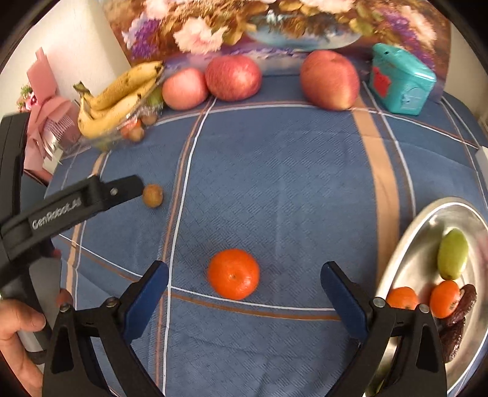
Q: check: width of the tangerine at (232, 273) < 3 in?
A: Yes
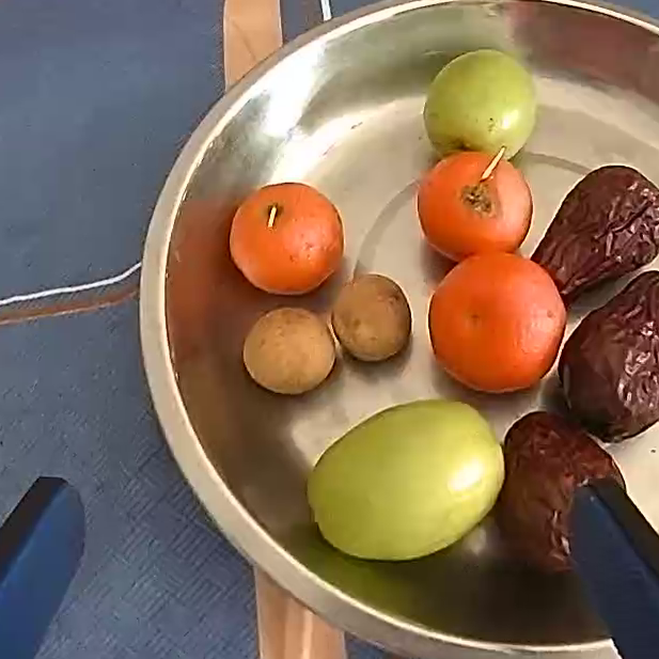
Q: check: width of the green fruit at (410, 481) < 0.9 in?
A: No
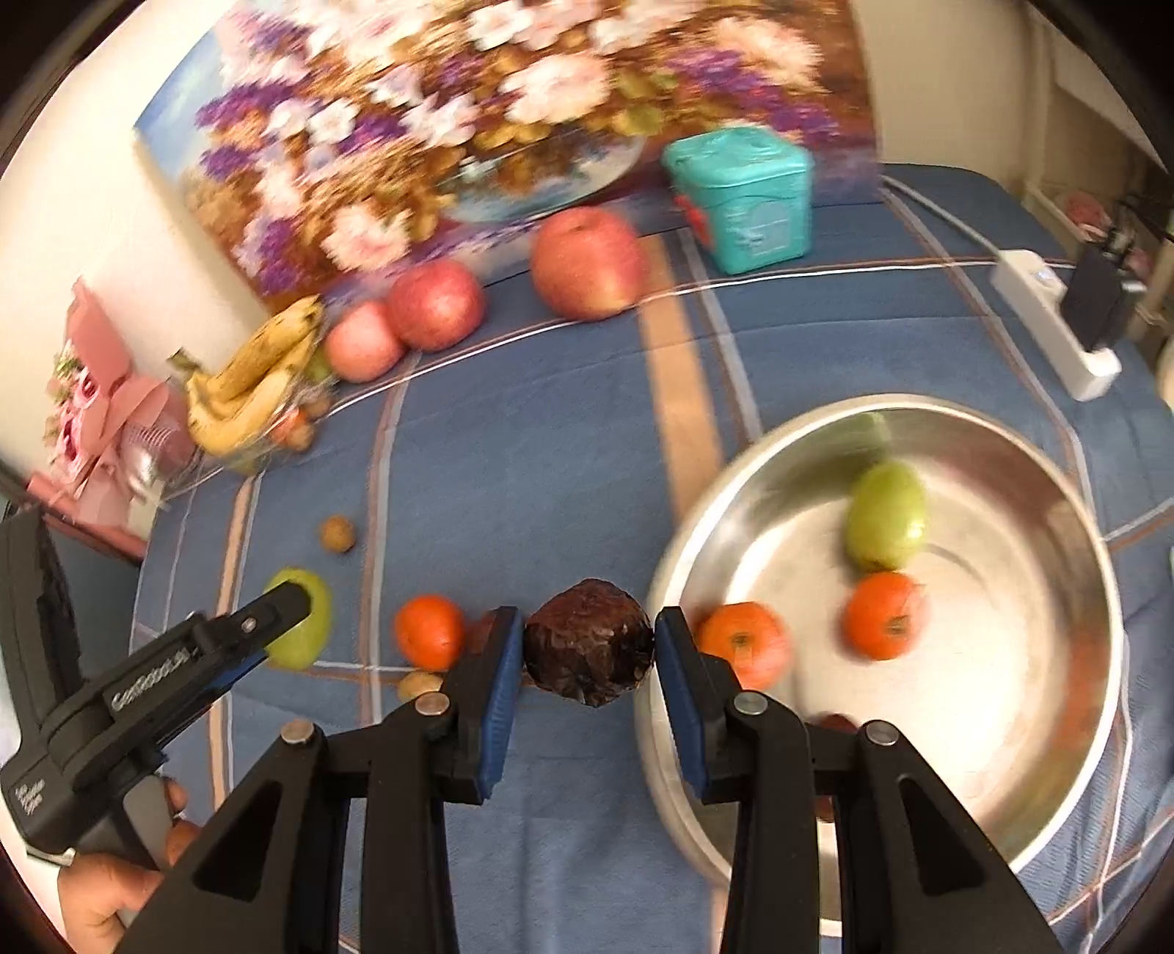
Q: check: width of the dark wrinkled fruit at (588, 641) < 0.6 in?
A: No
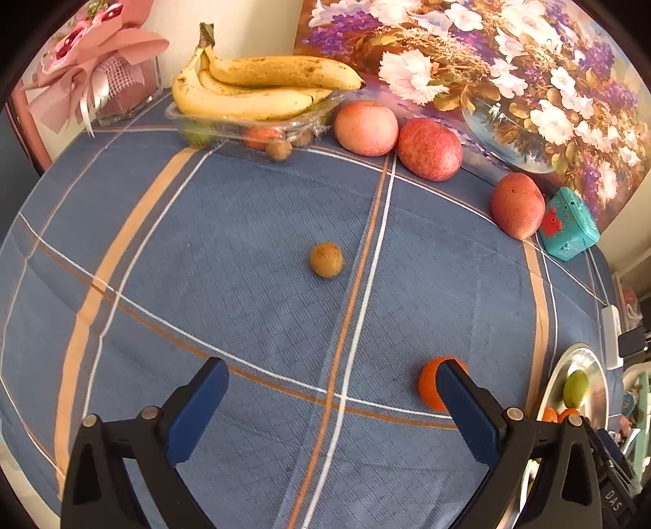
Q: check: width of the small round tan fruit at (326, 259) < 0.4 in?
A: No
